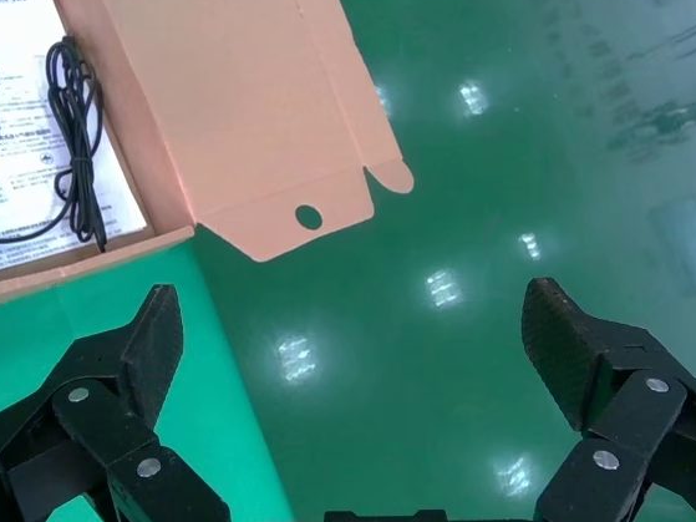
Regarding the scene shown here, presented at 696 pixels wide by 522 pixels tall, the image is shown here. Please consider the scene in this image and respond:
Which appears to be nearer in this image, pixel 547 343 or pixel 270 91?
pixel 547 343

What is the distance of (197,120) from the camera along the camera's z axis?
386mm

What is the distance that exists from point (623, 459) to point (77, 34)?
1.432ft

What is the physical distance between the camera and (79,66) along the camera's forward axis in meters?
0.38

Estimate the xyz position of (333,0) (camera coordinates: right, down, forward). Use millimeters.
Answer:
(-14, -234, 490)

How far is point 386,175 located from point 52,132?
0.27m

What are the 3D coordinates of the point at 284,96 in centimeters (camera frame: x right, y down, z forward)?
(-5.2, -13.2, 43.6)

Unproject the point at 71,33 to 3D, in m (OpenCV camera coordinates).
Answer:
(-0.206, -0.170, 0.392)

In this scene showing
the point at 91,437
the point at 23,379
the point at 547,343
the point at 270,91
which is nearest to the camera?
the point at 91,437

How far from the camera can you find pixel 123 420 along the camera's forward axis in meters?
0.09

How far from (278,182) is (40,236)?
17.2 cm

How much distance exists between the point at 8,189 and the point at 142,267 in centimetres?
10.0

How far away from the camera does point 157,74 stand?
373 mm

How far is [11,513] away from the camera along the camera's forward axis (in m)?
0.09

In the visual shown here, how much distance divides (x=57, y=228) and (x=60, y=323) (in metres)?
0.06

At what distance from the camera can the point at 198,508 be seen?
7.3 cm

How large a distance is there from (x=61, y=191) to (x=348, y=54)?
0.889ft

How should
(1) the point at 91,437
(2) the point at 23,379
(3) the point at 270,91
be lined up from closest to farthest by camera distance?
(1) the point at 91,437 < (2) the point at 23,379 < (3) the point at 270,91

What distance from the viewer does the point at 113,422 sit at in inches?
3.50

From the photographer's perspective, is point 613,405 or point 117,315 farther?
point 117,315

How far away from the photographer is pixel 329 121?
46.1 centimetres

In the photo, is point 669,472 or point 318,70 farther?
point 318,70

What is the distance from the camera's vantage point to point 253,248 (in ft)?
1.31
